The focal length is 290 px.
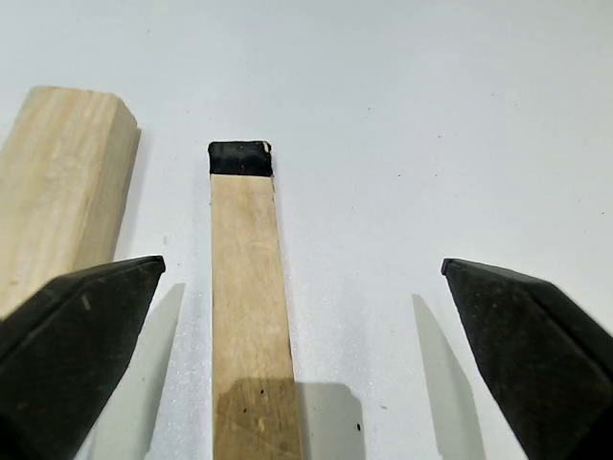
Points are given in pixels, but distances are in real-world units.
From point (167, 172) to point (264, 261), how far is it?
0.08 meters

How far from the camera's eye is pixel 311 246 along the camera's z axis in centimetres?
13.9

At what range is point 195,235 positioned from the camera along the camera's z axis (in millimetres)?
141

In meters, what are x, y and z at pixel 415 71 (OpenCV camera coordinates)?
(0.075, -0.120, 0.199)

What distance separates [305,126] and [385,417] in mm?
152

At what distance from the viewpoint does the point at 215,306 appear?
10.4 cm

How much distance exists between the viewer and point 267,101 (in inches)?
6.86

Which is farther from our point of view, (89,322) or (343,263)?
(343,263)

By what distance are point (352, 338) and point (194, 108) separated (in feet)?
0.50

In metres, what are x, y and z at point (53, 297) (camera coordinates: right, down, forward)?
(-0.054, 0.011, 0.063)

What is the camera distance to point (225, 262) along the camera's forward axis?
122 millimetres

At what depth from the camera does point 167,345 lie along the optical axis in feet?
0.39

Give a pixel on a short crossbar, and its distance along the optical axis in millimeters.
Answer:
(246,278), 119 millimeters

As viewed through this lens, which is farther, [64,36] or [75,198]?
[64,36]

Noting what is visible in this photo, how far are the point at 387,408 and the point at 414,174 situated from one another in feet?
0.39

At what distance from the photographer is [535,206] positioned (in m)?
0.16

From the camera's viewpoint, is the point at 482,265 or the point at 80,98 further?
the point at 80,98

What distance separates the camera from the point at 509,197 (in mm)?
164
